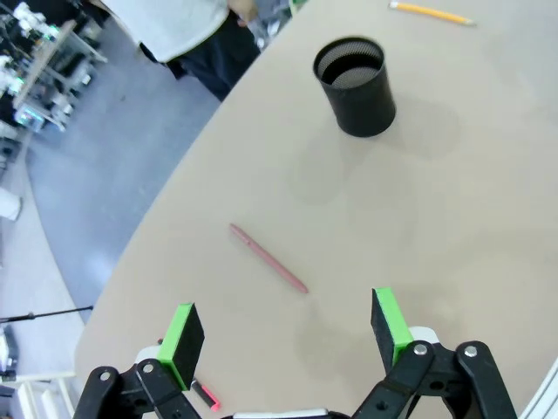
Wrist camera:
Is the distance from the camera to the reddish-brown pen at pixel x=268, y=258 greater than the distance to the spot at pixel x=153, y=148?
No.
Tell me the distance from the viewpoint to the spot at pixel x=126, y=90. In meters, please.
I'd say 2.601 meters.
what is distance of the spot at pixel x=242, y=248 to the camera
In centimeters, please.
It's about 41.4 centimeters away.
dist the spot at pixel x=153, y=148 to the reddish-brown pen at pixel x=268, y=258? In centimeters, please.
That's roughly 199.4 centimeters.
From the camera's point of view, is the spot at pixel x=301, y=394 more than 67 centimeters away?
No.
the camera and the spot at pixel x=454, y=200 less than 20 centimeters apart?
No.
